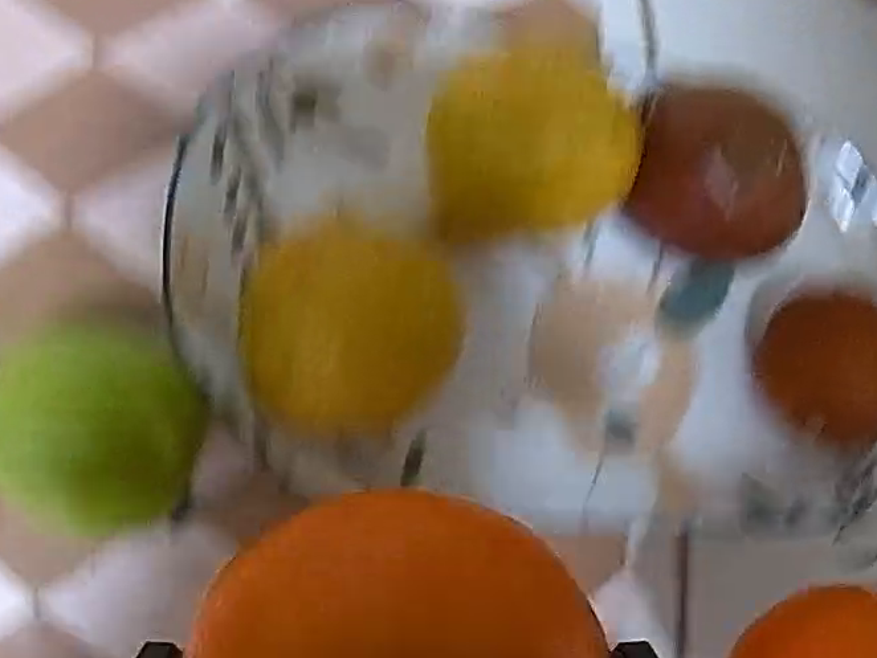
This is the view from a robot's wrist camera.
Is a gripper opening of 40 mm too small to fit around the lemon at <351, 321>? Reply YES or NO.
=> YES
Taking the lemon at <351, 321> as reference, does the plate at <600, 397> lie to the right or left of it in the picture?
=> right
